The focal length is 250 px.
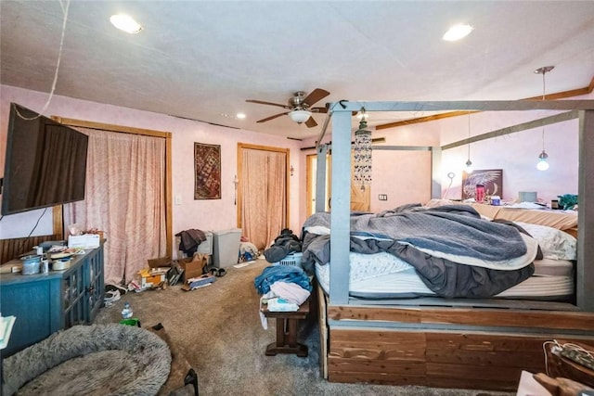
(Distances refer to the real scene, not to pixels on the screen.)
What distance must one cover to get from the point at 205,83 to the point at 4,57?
150 cm

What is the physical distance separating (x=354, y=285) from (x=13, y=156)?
2299 mm

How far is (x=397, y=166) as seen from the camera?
4219 mm

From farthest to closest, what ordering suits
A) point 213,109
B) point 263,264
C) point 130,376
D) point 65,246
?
point 263,264
point 213,109
point 65,246
point 130,376

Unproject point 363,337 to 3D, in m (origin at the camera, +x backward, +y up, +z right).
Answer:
(-1.57, -0.87, 0.41)

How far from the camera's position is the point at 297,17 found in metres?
1.51

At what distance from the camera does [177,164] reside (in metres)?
3.76

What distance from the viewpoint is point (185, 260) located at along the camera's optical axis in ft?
11.7

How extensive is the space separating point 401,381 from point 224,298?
1969 millimetres

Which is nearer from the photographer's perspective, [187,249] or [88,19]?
[88,19]

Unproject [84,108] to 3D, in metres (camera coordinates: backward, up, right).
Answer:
(-2.97, 1.06, -2.49)

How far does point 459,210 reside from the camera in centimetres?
216

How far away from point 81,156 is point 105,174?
0.67m

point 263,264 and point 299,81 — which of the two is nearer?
point 299,81

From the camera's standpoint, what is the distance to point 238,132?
447 cm

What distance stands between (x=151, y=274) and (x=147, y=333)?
176cm

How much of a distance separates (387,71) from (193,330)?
287 cm

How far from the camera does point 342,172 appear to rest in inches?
62.4

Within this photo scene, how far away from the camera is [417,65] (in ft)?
7.01

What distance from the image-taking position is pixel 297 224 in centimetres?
562

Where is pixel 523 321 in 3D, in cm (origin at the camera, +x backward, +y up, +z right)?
(-154, -75, 138)

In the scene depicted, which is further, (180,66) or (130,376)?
(180,66)

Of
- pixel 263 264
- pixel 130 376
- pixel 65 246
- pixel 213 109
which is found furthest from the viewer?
pixel 263 264
